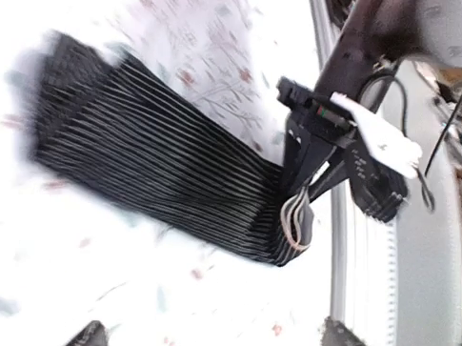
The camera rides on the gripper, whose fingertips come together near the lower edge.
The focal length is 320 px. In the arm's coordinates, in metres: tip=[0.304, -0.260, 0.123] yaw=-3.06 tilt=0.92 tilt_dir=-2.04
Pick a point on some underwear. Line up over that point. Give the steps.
Underwear: at (114, 132)
Spot straight below the gripper: (106, 301)
Gap right in the image: about -0.008 m, after correcting for the viewing angle (in raw pixels, the point is right of the landing spot)
Gap up in the image: about 0.111 m
Image right, in the arm's axes = (cos(yaw), sin(yaw)) = (cos(-3.06), sin(-3.06)) = (-0.997, -0.082)
Image up, in the arm's axes = (-sin(yaw), cos(yaw)) = (0.082, -0.997)
Move = gap right * image right + gap up * image up = -0.008 * (-0.997, -0.082) + 0.111 * (0.082, -0.997) = (0.017, -0.110) m
New position = tip + move = (0.304, -0.260) + (0.017, -0.110) = (0.321, -0.370) m
Distance to move = sqrt(0.017^2 + (-0.110)^2) = 0.111 m
Already lined up (within 0.02 m)? 0.111 >= 0.02, so no
